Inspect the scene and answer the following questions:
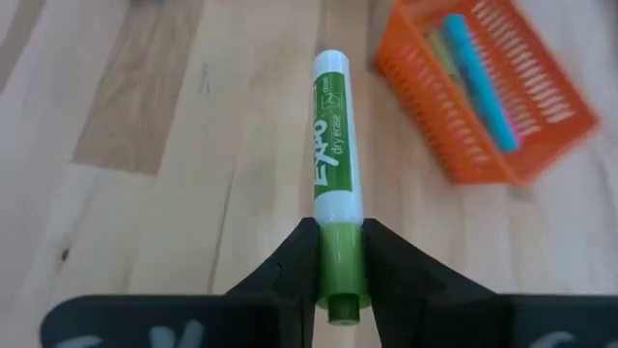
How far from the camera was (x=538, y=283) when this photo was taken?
9.53 inches

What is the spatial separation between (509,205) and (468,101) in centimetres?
9.2

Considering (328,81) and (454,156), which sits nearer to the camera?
(328,81)

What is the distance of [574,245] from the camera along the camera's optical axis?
0.264 metres

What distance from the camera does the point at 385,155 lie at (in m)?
0.236

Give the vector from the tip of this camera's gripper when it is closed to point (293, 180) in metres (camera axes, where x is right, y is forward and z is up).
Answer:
(-0.022, 0.099, 0.015)

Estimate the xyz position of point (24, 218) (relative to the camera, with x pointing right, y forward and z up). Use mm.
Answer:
(-148, 160, -22)

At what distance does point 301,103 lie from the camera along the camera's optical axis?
0.746 ft

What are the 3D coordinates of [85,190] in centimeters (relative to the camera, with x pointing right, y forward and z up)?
(-12.5, 17.2, -0.9)

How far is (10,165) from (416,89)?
25.4 cm

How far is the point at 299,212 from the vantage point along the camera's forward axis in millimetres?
204

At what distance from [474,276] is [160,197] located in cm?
22.1

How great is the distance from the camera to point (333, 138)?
0.115 metres

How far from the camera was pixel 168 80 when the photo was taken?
0.203 meters

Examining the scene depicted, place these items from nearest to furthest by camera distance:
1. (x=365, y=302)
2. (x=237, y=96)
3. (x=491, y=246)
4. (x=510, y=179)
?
(x=365, y=302), (x=510, y=179), (x=237, y=96), (x=491, y=246)

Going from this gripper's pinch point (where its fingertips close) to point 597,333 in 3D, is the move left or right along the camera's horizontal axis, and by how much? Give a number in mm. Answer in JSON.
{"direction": "right", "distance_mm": 23}

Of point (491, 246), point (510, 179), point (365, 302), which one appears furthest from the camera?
point (491, 246)

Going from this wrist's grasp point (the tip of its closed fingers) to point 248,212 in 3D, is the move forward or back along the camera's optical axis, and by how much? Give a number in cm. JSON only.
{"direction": "forward", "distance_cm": 8.5}

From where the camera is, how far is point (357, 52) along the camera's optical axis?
0.841ft

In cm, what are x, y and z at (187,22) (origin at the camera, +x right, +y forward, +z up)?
(-8.7, 21.9, 10.8)

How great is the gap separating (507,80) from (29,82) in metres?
0.343

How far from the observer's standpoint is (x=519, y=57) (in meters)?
0.253

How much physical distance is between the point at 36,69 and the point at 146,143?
2.99 inches

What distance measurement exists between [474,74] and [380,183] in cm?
11.4

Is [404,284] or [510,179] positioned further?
[510,179]

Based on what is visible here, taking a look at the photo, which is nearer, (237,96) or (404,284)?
(404,284)

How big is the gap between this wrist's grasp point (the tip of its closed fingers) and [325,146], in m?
0.030
